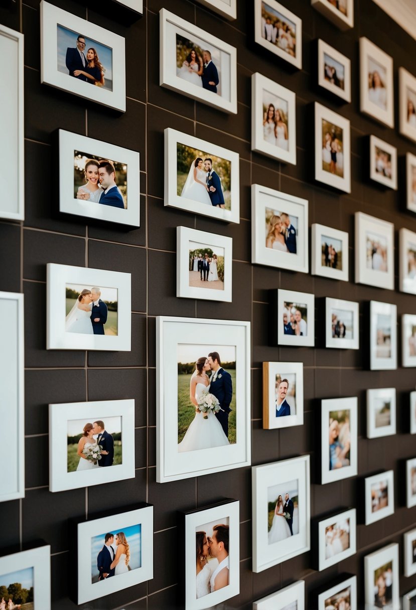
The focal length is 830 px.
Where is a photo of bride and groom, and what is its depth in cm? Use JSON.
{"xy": [205, 397], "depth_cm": 199.9}
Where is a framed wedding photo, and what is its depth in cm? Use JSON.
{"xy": [201, 397], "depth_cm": 198.8}
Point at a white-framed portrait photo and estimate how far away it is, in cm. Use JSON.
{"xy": [197, 63], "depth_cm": 201.9}
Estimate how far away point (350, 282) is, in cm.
257.7
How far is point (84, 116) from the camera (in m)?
1.805
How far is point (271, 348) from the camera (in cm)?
222.6
